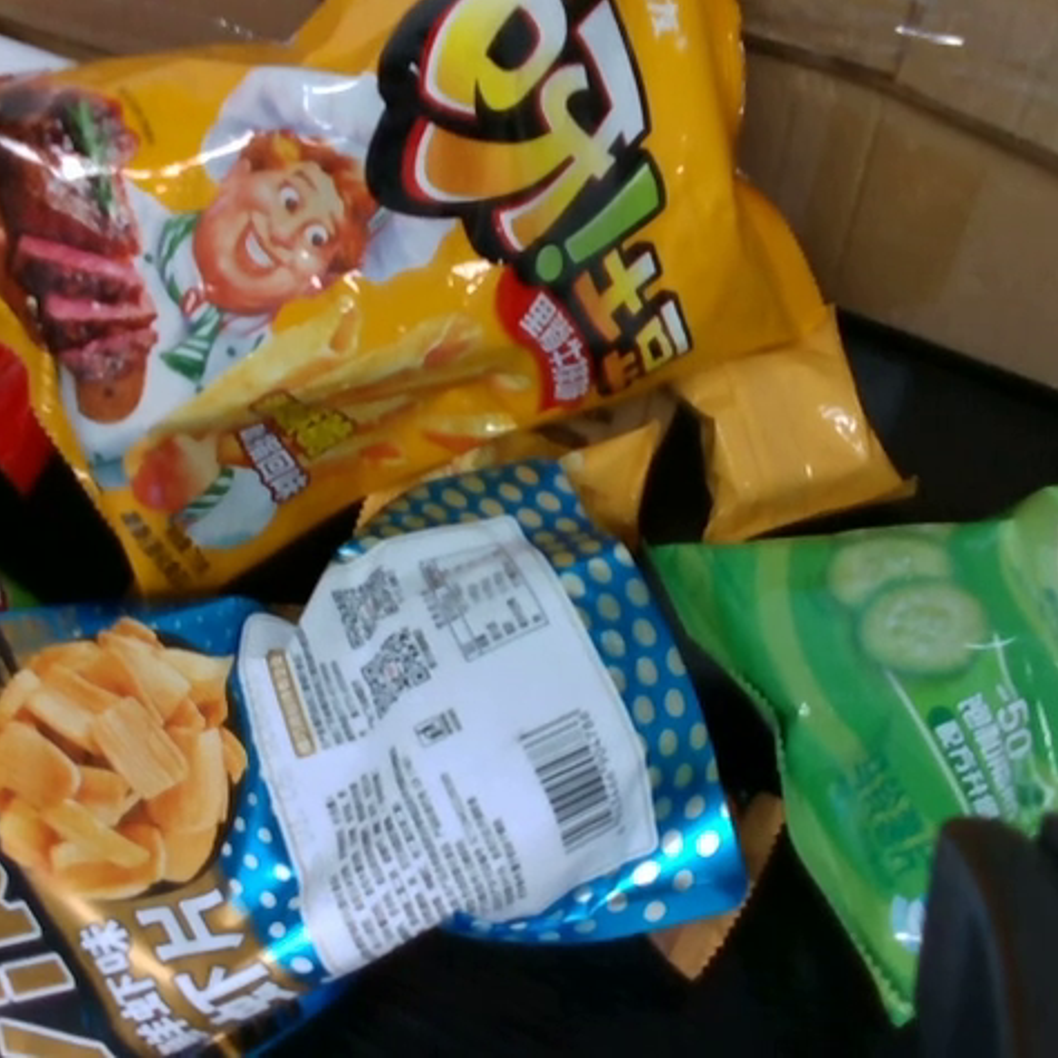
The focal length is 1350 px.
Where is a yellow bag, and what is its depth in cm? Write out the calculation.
Pixel: (280, 275)
Edge pixels: (9, 346), (730, 132)
Span in the image = √((730 - 9)² + (346 - 132)²) = 752 px
True span ≈ 20.5 cm
Depth = focal length × true span / span in the image = 1350 × 20.5 / 752 = 36.8 cm
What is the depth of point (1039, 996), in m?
0.09
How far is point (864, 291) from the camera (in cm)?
47.4
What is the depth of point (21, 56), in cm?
43.4
